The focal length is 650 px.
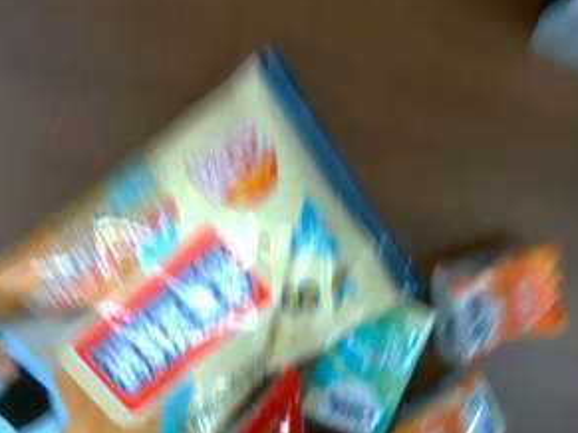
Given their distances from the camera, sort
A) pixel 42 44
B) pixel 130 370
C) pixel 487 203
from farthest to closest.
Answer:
pixel 487 203, pixel 42 44, pixel 130 370

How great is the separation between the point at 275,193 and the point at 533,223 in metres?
0.175

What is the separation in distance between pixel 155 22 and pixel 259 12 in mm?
52

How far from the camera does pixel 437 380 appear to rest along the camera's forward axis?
36.6 centimetres

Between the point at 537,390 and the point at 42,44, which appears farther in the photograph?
the point at 537,390

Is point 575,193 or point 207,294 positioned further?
point 575,193

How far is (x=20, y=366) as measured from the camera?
28.2 centimetres

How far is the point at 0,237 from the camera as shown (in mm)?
316

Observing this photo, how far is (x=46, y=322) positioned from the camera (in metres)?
0.291

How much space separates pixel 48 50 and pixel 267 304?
0.155 metres

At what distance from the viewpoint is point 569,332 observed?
39.4cm

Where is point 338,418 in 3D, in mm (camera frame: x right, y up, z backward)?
(26, -105, -329)

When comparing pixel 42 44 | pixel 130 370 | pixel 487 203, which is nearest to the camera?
pixel 130 370

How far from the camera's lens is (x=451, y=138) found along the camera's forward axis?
1.214 feet

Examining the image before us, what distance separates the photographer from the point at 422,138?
0.365 m

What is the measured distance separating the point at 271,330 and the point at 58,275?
96 millimetres

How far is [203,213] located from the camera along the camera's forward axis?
0.995 ft

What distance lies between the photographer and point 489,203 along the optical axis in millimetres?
378

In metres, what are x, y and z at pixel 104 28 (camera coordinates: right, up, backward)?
(-0.085, 0.088, -0.325)

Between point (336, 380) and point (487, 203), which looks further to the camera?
point (487, 203)

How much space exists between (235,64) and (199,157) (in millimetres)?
62

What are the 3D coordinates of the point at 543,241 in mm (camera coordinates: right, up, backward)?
(160, -15, -387)

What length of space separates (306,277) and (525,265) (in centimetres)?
13.2
